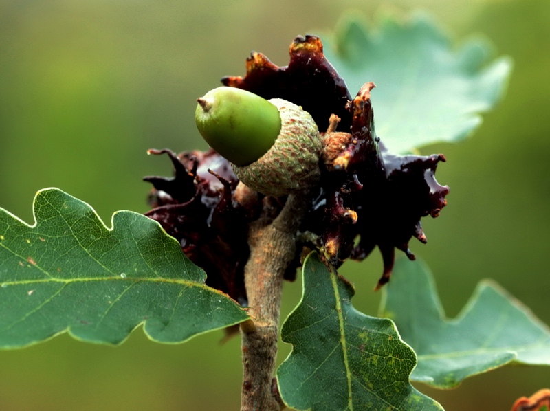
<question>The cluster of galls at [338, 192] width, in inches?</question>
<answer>2.1</answer>
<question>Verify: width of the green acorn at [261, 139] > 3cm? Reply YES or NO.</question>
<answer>NO</answer>
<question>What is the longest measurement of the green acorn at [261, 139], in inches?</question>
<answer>1.0</answer>
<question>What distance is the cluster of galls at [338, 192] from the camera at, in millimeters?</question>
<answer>142</answer>
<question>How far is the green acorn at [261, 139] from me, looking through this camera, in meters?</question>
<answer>0.141</answer>
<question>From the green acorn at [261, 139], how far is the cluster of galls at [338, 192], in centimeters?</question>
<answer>1.6</answer>
